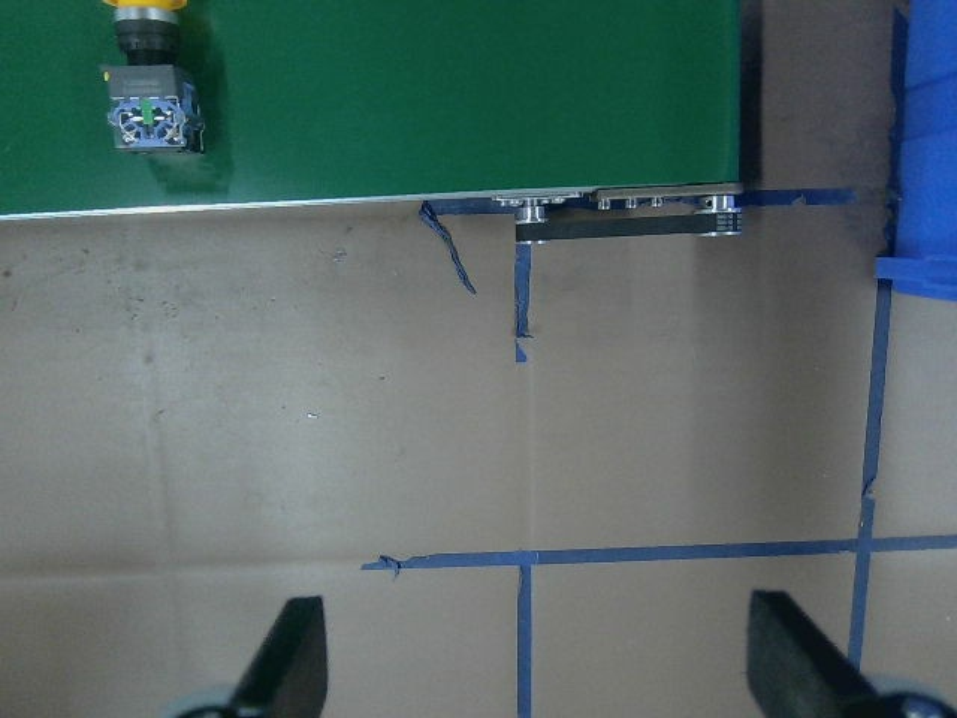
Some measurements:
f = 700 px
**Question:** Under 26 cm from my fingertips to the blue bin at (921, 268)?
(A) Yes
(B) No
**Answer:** (B) No

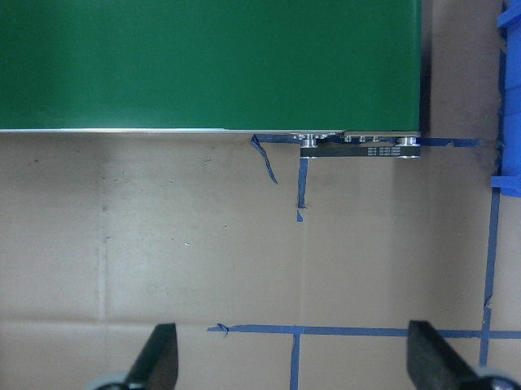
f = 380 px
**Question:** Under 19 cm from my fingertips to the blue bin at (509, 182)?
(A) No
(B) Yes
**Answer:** (A) No

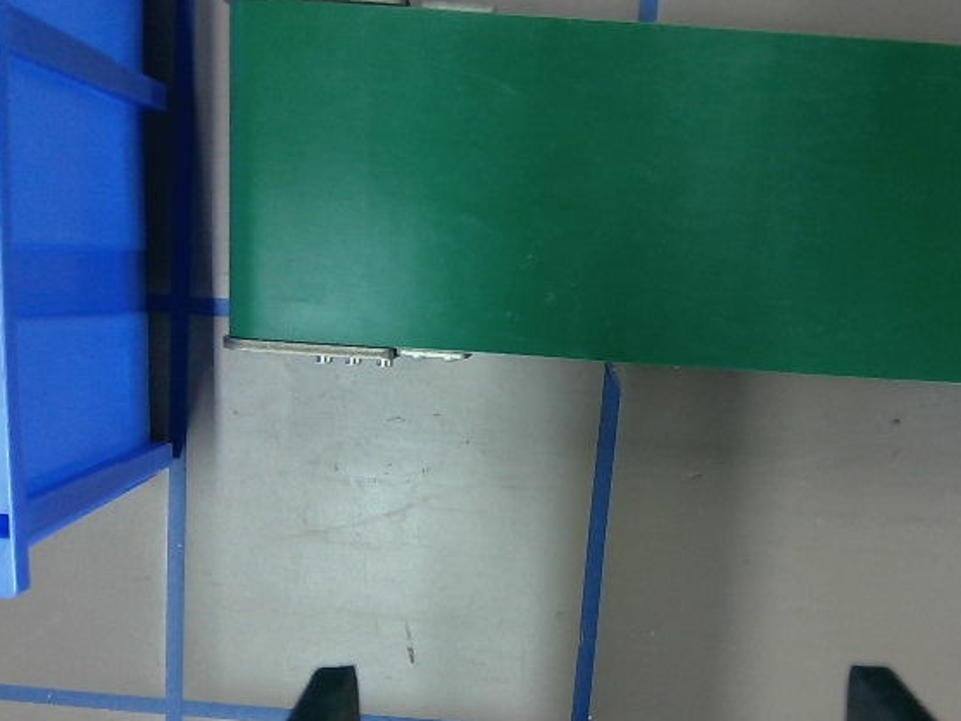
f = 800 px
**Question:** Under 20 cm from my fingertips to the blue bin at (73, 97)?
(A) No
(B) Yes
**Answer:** (A) No

